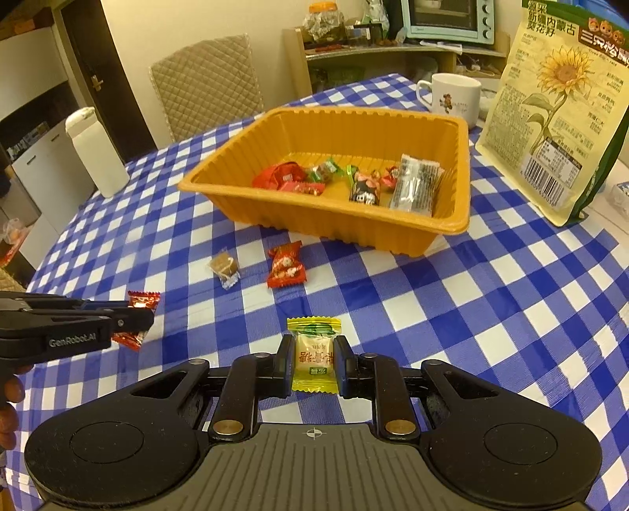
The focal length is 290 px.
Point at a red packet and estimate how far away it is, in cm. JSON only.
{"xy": [286, 265], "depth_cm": 24.9}
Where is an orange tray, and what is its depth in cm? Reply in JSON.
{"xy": [315, 220], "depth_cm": 25.8}
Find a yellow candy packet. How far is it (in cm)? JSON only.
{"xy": [313, 356], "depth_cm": 13.6}
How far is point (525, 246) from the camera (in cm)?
23.6
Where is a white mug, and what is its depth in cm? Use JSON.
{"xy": [452, 96], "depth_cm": 35.5}
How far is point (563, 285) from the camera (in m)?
0.199
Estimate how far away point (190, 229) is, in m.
0.332
